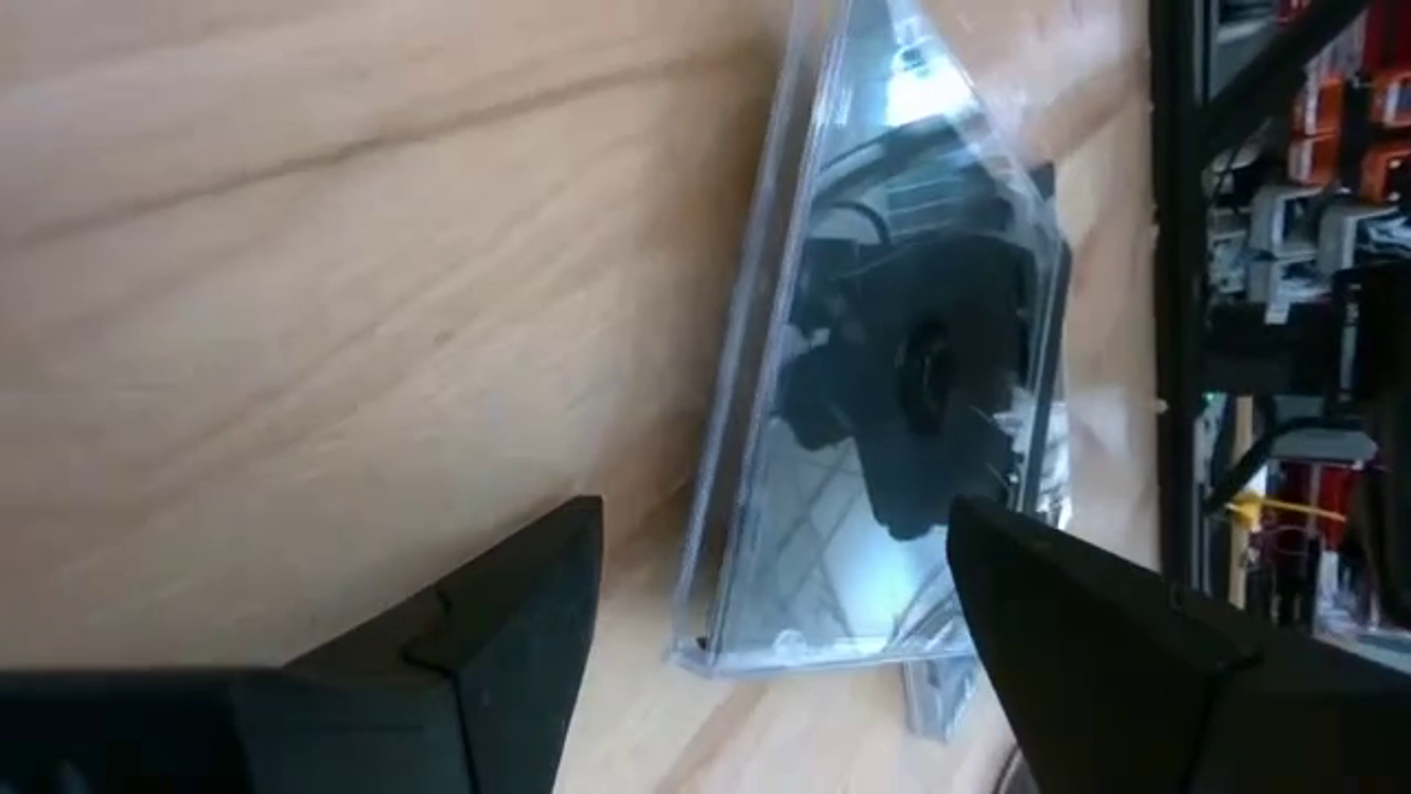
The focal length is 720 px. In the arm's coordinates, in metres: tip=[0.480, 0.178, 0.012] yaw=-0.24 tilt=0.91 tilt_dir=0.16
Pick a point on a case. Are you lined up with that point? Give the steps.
Case: at (885, 384)
Spot straight below the gripper: (680, 503)
Gap right in the image ≈ 0.048 m
Gap up in the image ≈ 0.019 m
Image right, in the arm's axes = (cos(yaw), sin(yaw)) = (cos(-0.24), sin(-0.24)) = (0.971, -0.238)
Image up, in the arm's axes = (-sin(yaw), cos(yaw)) = (0.238, 0.971)
Move = gap right * image right + gap up * image up = 0.048 * (0.971, -0.238) + 0.019 * (0.238, 0.971) = (0.051, 0.007) m
Target = tip + move = (0.480, 0.178) + (0.051, 0.007) = (0.531, 0.185) m
Distance to move = sqrt(0.051^2 + 0.007^2) = 0.051 m
Lined up (within 0.02 m)? 0.051 >= 0.02, so no
